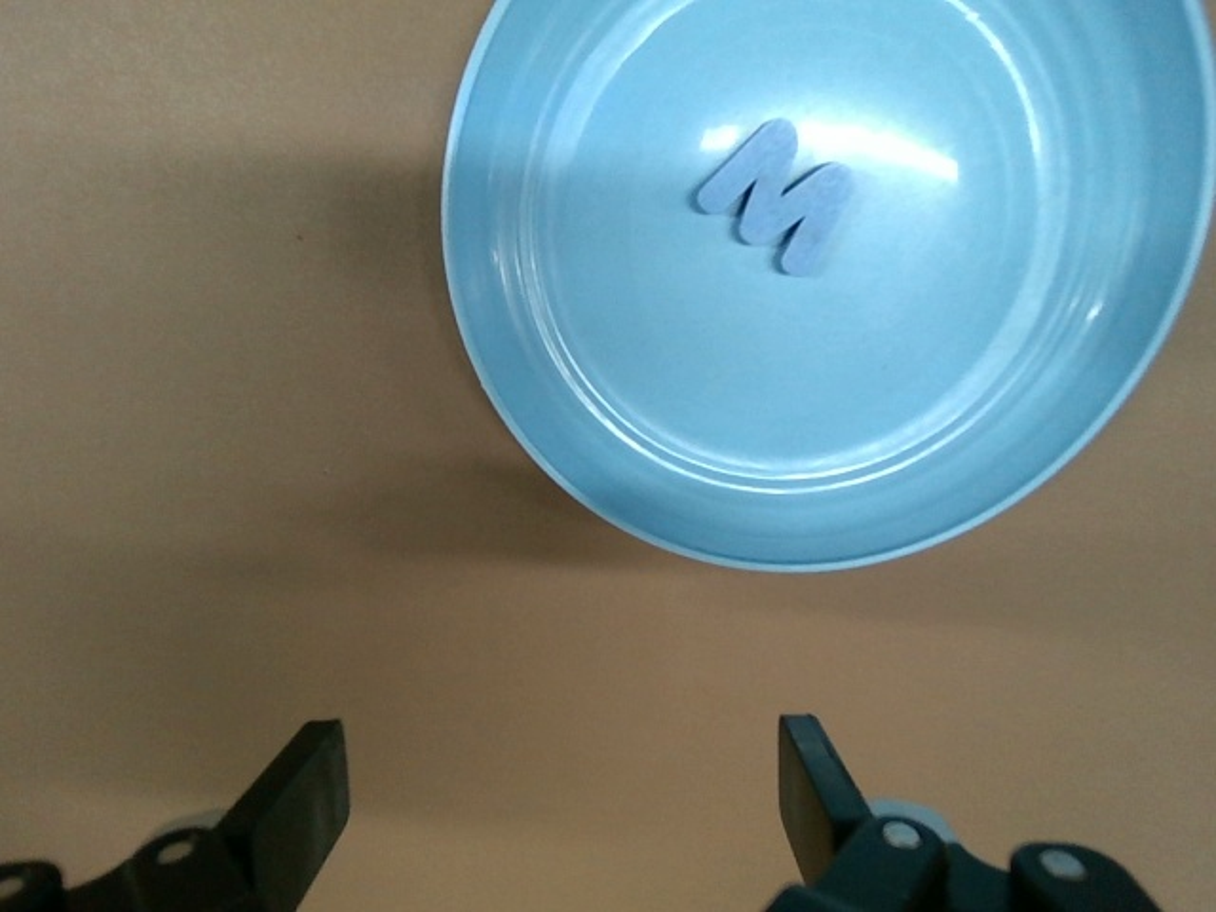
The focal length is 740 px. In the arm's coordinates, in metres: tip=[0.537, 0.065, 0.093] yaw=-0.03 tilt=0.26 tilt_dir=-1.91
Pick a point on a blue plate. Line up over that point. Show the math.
Blue plate: pixel (812, 274)
Where the gripper would land: (600, 531)
Gap right in the picture ~ 0.063 m
Gap up in the picture ~ 0.088 m
Picture right, in the arm's axes = (cos(yaw), sin(yaw)) = (cos(-0.03), sin(-0.03)) = (1.000, -0.030)
Picture up, in the arm's axes = (-sin(yaw), cos(yaw)) = (0.030, 1.000)
Move = gap right * picture right + gap up * picture up = 0.063 * (1.000, -0.030) + 0.088 * (0.030, 1.000) = (0.066, 0.086) m
New position = tip + move = (0.537, 0.065) + (0.066, 0.086) = (0.603, 0.151) m
Distance to move = sqrt(0.066**2 + 0.086**2) = 0.108 m
Lined up before moving (within 0.02 m)? 0.108 >= 0.02, so no
